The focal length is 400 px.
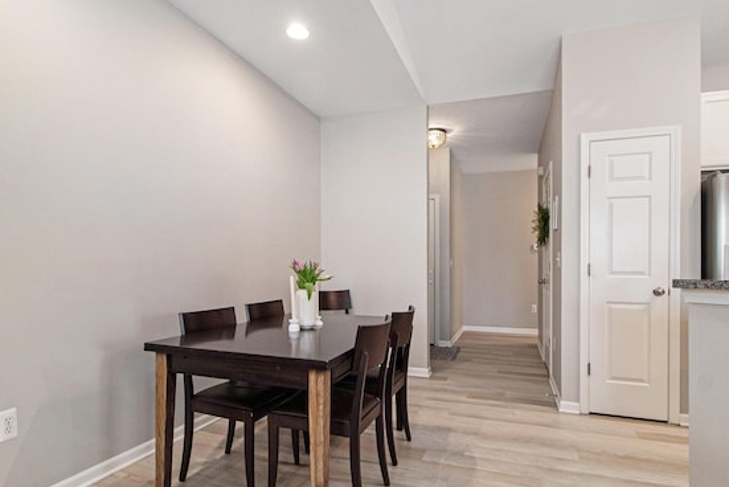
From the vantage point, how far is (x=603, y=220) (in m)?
2.97

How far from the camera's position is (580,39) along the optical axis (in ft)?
10.0

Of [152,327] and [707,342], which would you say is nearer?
[707,342]

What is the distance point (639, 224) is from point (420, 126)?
214 centimetres

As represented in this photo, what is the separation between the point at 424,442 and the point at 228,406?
1282mm

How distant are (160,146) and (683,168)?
3509 mm

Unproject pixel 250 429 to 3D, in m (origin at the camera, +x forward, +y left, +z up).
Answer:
(1.85, 0.53, -0.87)

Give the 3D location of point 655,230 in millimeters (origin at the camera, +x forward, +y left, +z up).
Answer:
(2839, -2082, 87)

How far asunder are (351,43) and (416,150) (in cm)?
139

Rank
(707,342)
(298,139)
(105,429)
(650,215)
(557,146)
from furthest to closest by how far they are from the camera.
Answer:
(298,139)
(557,146)
(650,215)
(105,429)
(707,342)

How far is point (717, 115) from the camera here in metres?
3.02

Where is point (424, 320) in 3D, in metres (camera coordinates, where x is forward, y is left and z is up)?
(4.05, -0.61, -0.79)

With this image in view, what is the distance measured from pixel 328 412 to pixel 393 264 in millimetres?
2664

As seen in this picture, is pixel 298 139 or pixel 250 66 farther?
pixel 298 139

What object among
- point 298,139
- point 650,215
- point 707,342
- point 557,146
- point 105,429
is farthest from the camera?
point 298,139

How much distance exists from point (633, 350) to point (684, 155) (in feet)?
4.69

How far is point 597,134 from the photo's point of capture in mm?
2988

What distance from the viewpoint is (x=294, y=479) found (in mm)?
2061

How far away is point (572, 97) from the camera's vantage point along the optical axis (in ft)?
10.1

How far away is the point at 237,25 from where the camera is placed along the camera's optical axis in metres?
2.78

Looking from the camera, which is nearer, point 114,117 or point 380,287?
point 114,117

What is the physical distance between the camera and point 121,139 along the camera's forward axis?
2.25 m

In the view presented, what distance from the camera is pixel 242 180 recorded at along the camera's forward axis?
10.6 ft
